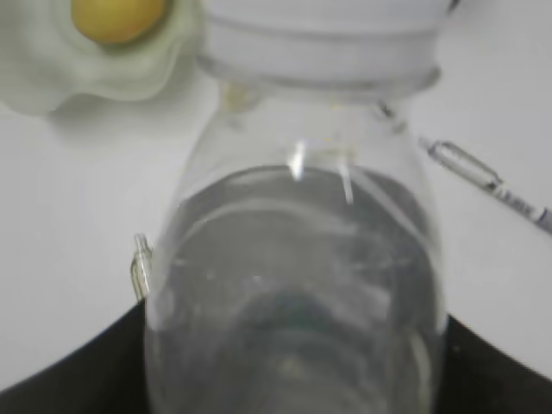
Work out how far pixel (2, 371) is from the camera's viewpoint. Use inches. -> Close to 10.5 in.
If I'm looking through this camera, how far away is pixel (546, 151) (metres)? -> Estimated at 0.307 m.
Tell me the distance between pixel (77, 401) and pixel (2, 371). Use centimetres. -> Best guess: 26.2 cm.
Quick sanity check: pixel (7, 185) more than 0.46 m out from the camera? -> Nope.
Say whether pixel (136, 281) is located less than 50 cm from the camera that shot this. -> Yep.
